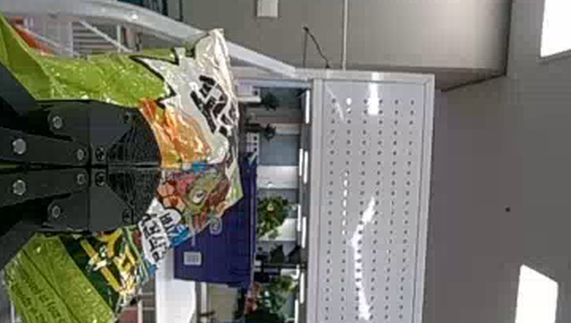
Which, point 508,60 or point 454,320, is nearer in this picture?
point 508,60

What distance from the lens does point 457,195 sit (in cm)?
271.2

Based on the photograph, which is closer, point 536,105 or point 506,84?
point 536,105

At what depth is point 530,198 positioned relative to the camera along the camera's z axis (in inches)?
77.93

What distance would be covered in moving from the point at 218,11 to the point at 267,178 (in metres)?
8.775

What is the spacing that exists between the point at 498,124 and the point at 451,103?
2.038 feet

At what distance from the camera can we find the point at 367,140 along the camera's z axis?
54.5 centimetres

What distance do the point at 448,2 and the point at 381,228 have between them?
2.122 metres

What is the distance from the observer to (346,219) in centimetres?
55.3

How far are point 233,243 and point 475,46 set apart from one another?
1.934m

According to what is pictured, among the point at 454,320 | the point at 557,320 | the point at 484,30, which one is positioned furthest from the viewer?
the point at 454,320

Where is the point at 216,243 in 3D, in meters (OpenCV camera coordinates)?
(-0.284, 0.335, 1.396)

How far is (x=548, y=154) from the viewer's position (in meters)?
1.875

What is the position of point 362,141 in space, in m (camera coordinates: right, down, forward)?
(0.120, -0.031, 0.544)

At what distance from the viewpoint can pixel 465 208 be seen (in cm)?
259.7

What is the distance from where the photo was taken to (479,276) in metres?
2.392

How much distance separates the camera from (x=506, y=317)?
6.930 ft

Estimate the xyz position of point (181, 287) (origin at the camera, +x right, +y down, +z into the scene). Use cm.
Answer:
(-46.5, 56.4, 151.0)

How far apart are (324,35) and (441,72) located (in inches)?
32.30

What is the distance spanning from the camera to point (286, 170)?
10748 millimetres

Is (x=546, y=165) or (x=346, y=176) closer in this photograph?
(x=346, y=176)

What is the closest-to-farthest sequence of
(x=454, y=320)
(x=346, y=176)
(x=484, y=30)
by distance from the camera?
(x=346, y=176), (x=484, y=30), (x=454, y=320)

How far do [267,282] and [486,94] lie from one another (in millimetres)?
7609
